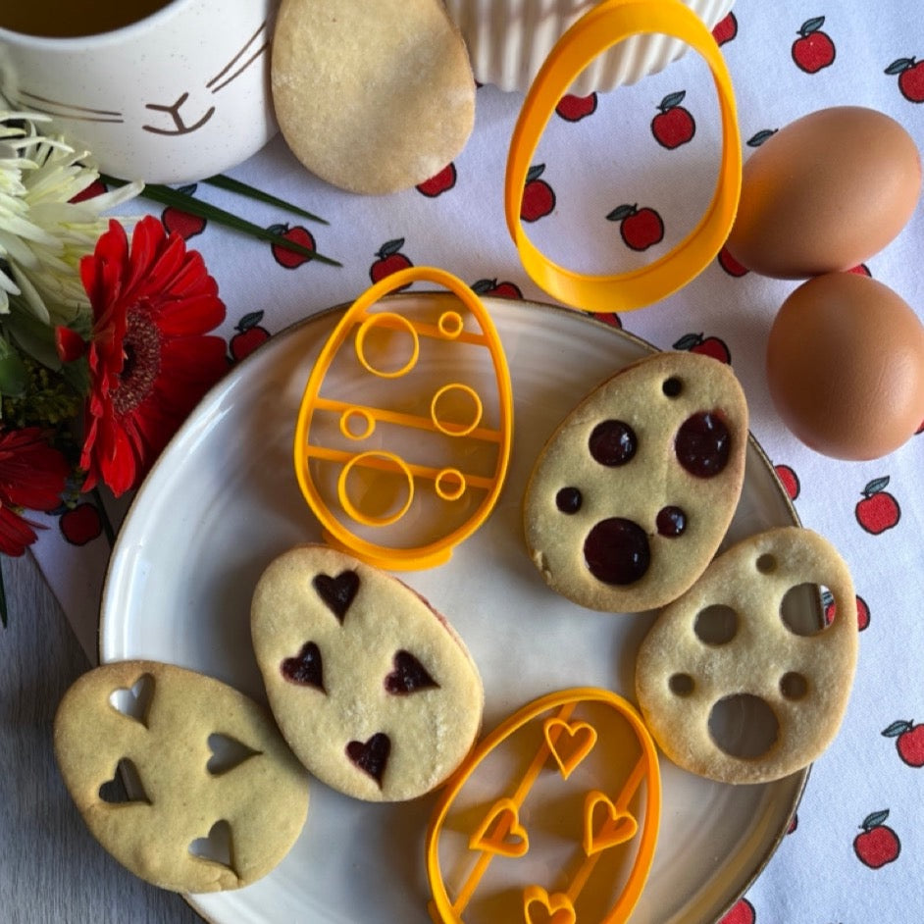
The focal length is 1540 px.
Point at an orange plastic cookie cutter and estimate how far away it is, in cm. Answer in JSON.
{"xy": [406, 420], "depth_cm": 41.6}
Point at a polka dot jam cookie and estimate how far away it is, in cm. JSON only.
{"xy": [640, 484], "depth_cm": 40.6}
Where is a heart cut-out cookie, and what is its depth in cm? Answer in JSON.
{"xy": [363, 675], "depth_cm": 40.8}
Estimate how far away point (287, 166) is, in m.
0.437
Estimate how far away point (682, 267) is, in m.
0.416
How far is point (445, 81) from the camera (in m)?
0.415
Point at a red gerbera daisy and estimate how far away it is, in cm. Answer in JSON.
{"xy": [145, 348], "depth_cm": 39.3}
